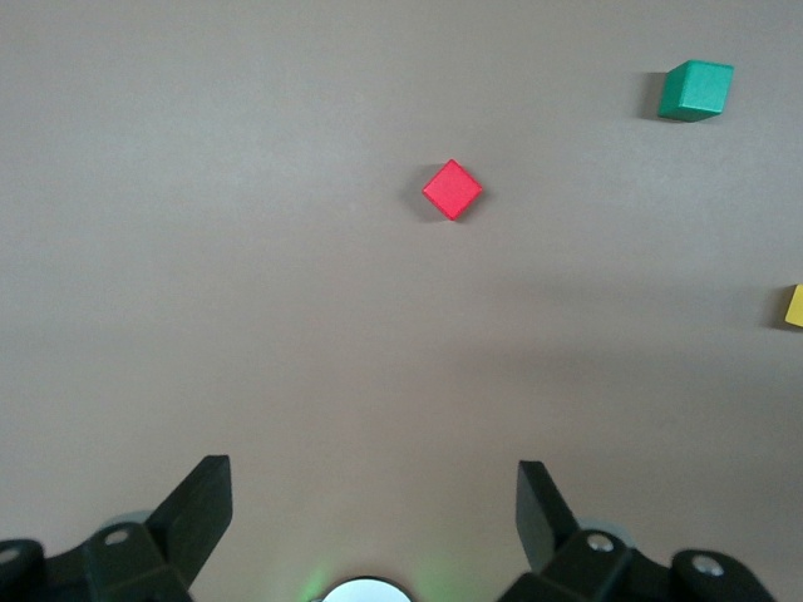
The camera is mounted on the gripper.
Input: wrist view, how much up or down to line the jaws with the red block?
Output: 16.0 centimeters up
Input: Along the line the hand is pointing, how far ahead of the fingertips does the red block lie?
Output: 39.5 centimeters
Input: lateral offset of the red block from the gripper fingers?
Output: 6.4 centimeters to the right
